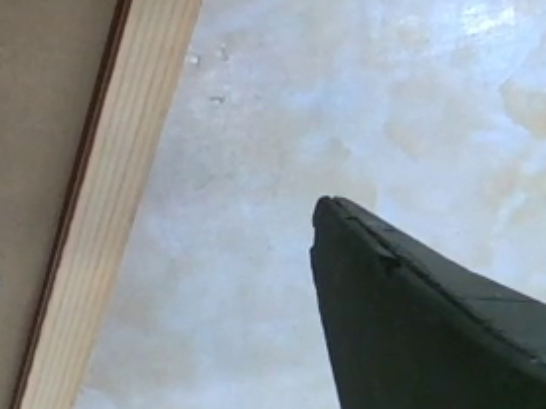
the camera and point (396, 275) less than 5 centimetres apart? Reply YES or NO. NO
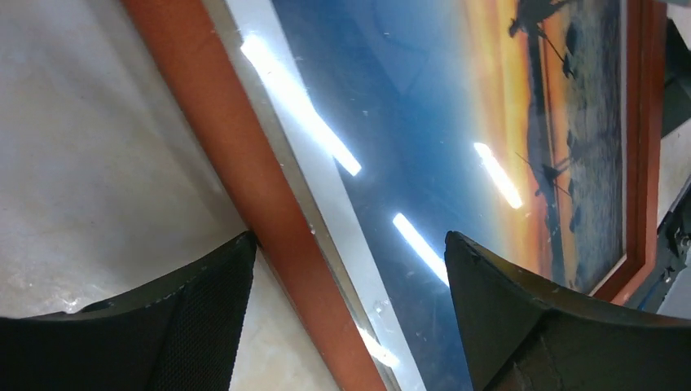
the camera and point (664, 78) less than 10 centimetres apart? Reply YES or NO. NO
